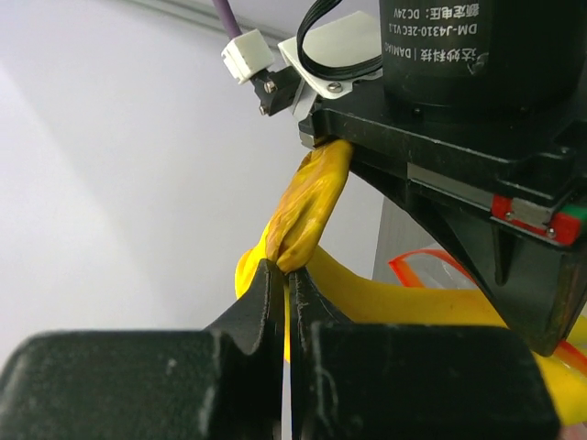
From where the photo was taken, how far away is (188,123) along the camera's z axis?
0.68 m

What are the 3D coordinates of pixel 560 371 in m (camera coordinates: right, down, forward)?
(0.110, 0.062, 0.148)

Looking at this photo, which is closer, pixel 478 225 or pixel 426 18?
pixel 426 18

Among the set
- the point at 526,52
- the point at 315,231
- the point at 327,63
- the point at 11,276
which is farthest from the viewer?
the point at 11,276

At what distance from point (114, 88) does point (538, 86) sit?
0.70m

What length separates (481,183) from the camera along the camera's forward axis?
9.2cm

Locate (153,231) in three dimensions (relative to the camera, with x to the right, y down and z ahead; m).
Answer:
(-0.256, 0.017, 0.654)

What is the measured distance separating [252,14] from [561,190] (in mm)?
693

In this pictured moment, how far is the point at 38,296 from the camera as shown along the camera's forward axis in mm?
593

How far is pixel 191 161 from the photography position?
679mm

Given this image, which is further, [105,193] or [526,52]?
[105,193]

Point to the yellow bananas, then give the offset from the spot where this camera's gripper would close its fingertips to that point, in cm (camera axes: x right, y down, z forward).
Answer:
[404, 299], offset (6.0, 2.1, 3.5)

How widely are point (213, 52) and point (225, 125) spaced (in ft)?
0.47

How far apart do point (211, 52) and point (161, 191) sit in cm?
28.8

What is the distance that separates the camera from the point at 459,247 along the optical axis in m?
0.15

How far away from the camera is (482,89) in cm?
9.3

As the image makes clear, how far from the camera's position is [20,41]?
1.966 ft

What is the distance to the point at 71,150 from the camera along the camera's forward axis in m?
0.62
